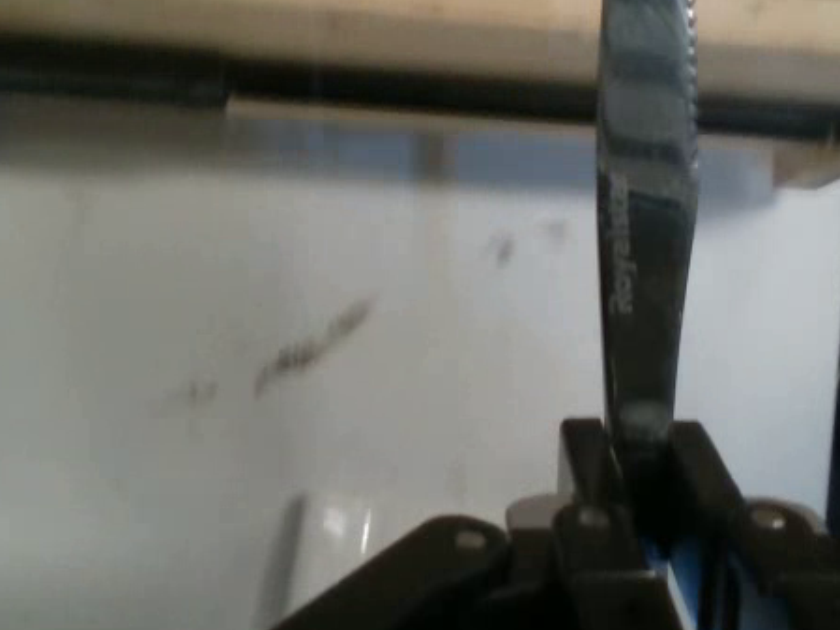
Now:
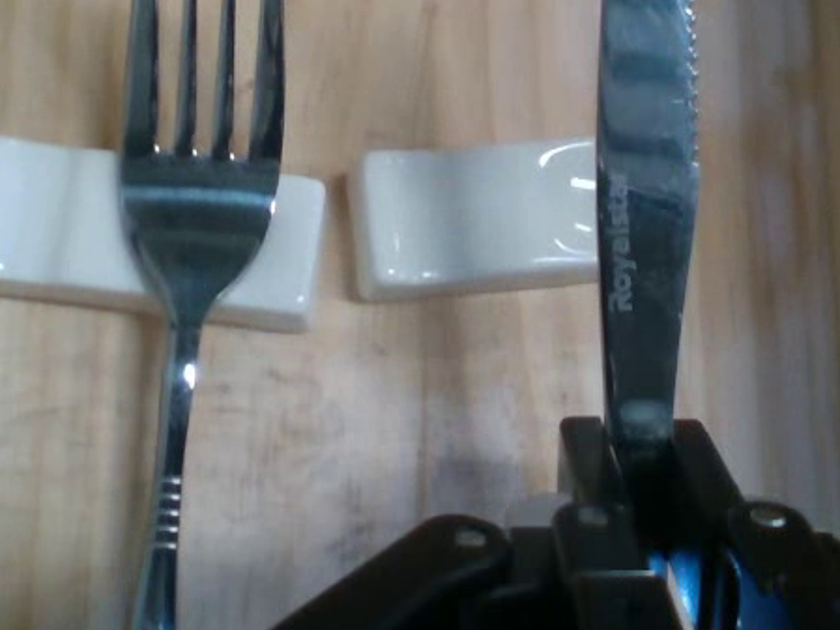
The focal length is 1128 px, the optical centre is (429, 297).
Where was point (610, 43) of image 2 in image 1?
moved
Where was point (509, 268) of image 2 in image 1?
out of view
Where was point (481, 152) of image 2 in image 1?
out of view
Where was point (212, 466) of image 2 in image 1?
out of view
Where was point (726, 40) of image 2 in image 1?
out of view
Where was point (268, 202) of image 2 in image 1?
out of view
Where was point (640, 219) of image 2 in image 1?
moved
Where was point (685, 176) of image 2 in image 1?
moved
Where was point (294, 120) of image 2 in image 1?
out of view
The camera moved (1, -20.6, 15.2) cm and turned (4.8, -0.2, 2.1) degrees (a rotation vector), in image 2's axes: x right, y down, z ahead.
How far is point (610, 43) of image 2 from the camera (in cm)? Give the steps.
Match in image 1: it moved, so can't triangulate
Depth by eye ≈ 16.2 cm
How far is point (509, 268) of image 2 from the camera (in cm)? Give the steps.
Match in image 1: out of view, so can't triangulate
Depth by eye ≈ 24.9 cm
